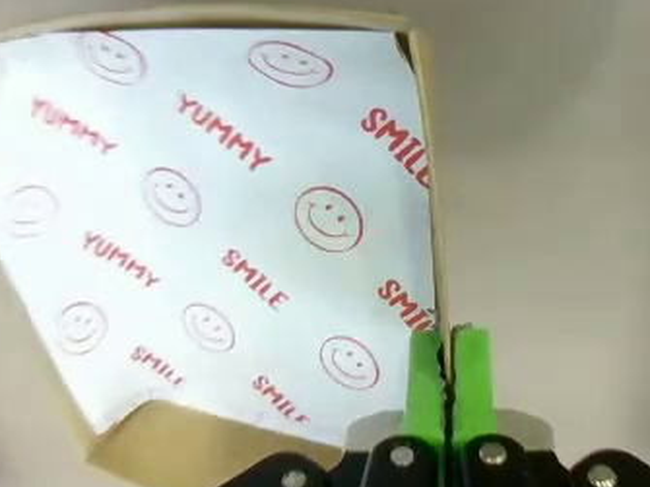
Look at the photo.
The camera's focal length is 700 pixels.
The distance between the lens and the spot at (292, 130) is 13.9 centimeters.
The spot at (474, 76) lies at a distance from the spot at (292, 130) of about 14.9 centimeters.
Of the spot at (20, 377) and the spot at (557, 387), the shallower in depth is the spot at (557, 387).
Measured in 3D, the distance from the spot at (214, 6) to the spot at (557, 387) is 25.0 centimeters.
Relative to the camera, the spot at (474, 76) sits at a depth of 26.6 centimeters.
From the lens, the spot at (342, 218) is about 14.6 centimeters away.
